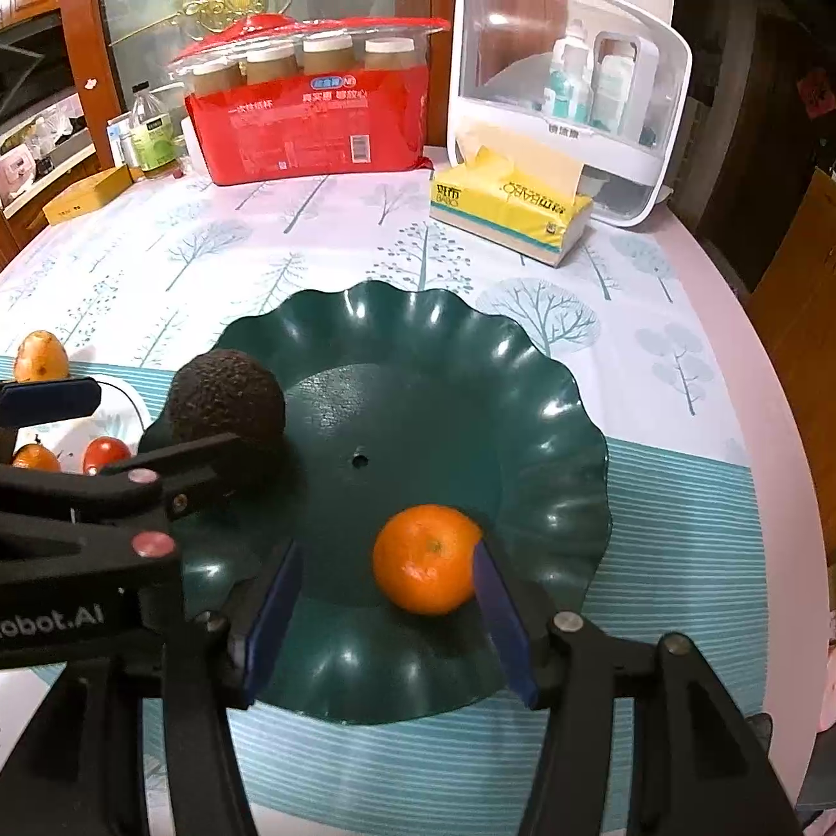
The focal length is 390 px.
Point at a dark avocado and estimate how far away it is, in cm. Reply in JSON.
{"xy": [227, 406], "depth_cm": 15.7}
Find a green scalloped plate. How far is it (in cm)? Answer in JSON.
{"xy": [546, 412], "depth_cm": 19.8}
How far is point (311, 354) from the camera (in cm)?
23.5
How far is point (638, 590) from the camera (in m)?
0.166
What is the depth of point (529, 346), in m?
0.216
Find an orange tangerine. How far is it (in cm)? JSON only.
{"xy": [425, 557], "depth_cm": 14.2}
